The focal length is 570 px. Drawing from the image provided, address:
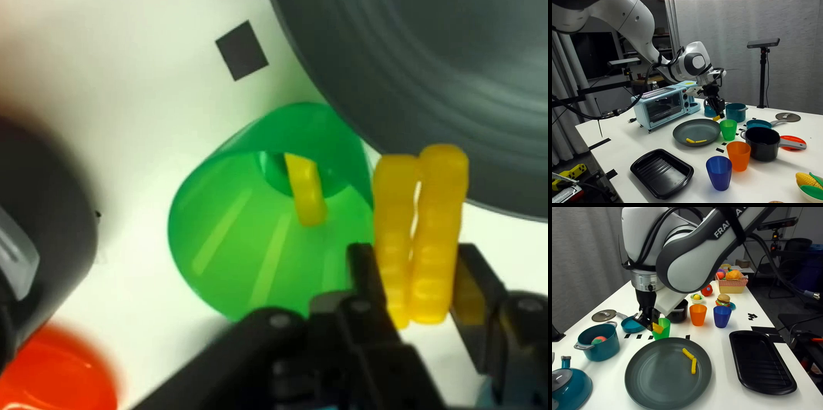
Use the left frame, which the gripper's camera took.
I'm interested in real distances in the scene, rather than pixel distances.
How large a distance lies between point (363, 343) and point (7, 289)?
16.9 centimetres

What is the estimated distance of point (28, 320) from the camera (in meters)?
0.24

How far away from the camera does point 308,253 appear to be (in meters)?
0.25

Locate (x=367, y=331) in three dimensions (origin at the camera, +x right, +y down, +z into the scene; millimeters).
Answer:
(19, 26, 115)

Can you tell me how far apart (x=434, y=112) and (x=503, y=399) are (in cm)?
13.3

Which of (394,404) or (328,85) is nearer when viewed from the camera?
(394,404)

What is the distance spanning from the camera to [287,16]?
0.655 feet

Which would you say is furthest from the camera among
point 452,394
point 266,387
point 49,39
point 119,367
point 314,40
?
point 119,367

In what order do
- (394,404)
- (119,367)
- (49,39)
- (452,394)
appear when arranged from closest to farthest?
(394,404)
(49,39)
(452,394)
(119,367)

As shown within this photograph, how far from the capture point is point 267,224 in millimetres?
260

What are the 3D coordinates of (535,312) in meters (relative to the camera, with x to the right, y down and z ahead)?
(0.057, 0.024, 0.121)

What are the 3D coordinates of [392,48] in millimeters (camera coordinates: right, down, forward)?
(47, -62, 223)

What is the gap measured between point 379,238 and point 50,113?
0.631 feet

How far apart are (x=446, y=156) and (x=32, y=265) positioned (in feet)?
0.53

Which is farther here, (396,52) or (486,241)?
(486,241)

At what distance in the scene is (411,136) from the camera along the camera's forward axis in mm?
223

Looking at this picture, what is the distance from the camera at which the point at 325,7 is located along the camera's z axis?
21.1cm

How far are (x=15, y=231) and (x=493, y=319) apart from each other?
6.66 inches

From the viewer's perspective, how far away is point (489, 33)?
21.7 centimetres

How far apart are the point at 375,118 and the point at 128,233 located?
15.7 cm

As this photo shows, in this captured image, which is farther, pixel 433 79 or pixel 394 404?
pixel 433 79

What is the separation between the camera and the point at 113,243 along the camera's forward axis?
0.32 meters

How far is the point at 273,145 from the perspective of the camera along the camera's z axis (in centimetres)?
19.2
